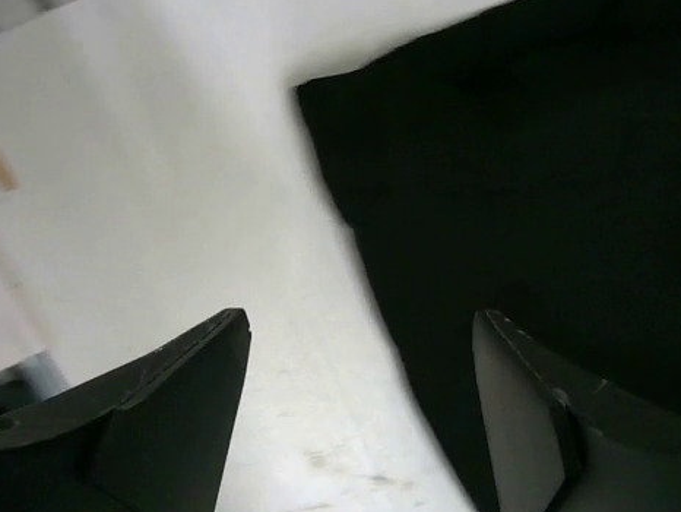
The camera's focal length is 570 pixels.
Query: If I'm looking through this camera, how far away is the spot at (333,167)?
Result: 26.6 centimetres
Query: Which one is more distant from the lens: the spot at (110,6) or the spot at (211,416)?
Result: the spot at (110,6)
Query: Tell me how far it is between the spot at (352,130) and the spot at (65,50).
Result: 12.8 centimetres
